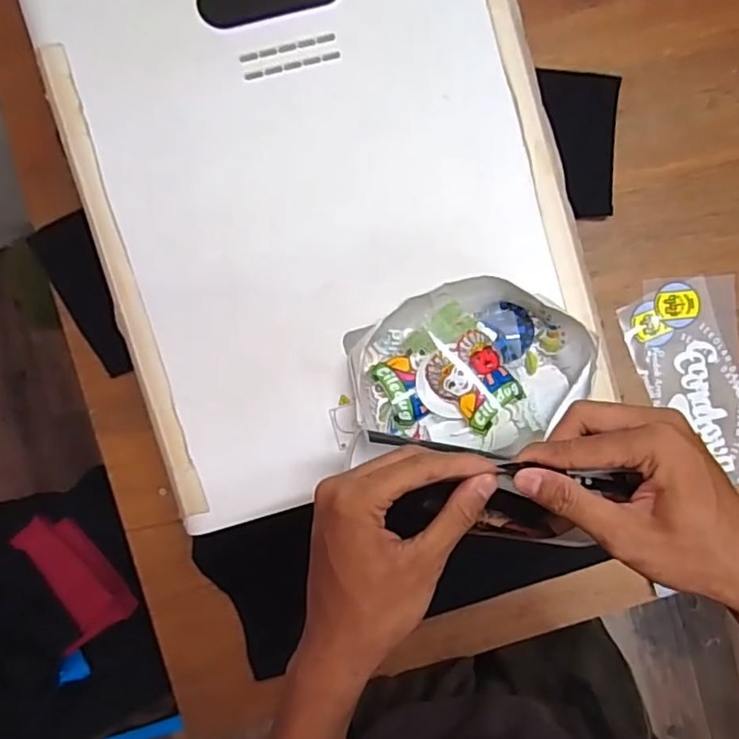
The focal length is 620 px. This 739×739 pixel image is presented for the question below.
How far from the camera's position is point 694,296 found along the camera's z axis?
702mm

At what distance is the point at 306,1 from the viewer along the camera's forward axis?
58.3 cm

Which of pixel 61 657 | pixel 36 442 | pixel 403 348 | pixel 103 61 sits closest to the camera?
pixel 403 348

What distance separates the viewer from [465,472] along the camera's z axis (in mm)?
336

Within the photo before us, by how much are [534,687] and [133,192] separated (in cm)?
57.7

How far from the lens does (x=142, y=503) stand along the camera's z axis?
70.9 cm

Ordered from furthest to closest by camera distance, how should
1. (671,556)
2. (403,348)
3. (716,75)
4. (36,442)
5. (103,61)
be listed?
(36,442) → (716,75) → (103,61) → (403,348) → (671,556)

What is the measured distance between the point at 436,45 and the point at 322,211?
0.174m

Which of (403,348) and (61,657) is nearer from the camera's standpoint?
(403,348)

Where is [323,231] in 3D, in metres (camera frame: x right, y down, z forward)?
(-0.036, -0.115, 0.561)

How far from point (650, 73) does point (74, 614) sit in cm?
99.3

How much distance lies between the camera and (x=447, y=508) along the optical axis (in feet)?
1.101

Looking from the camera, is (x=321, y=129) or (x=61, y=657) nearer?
(x=321, y=129)

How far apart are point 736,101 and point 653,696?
132.6 cm

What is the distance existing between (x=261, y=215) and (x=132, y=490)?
34.9cm

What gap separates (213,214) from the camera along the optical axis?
565mm

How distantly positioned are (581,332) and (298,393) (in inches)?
9.61

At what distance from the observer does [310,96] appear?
0.575m

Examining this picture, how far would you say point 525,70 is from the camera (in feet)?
1.884

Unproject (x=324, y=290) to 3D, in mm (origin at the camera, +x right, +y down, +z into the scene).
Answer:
(-36, -64, 553)

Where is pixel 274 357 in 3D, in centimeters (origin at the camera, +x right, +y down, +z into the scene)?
(-7.9, -0.7, 55.1)

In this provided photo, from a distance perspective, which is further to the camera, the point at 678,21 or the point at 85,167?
the point at 678,21

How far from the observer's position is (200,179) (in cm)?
56.9
